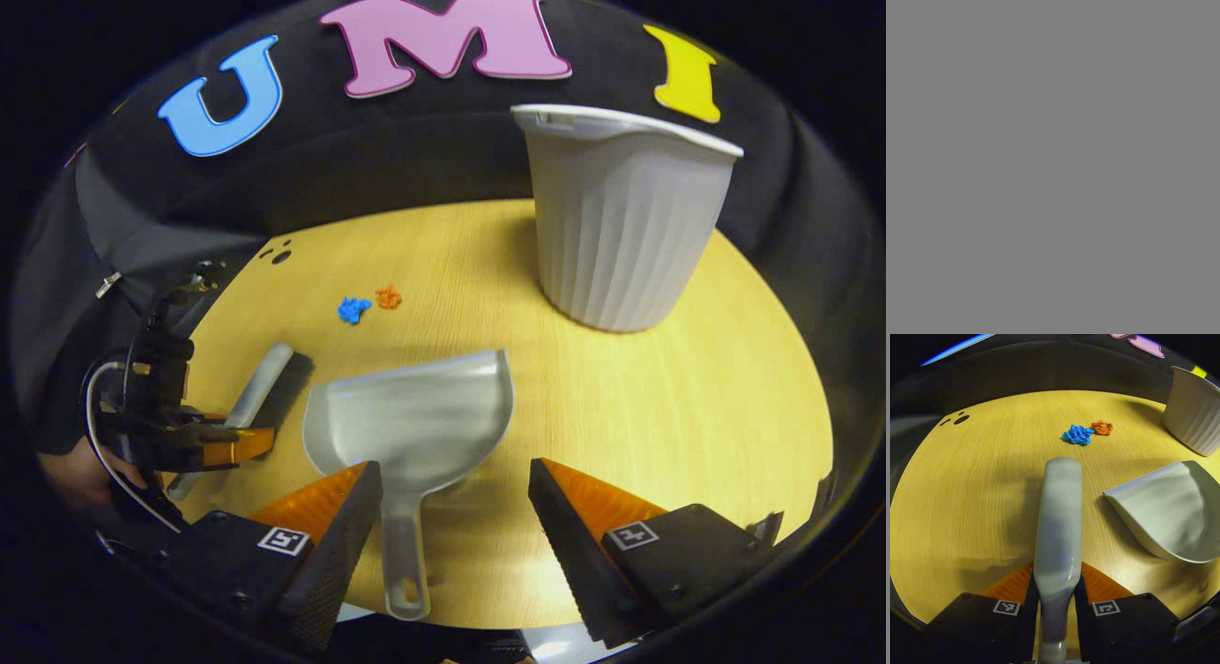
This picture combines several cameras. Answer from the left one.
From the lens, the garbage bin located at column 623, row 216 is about 0.19 m away.
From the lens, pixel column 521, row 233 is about 0.50 m away.
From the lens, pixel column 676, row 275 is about 0.22 m away.
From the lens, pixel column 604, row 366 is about 0.28 m away.
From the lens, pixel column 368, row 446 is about 0.26 m away.
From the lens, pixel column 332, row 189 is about 0.55 m away.
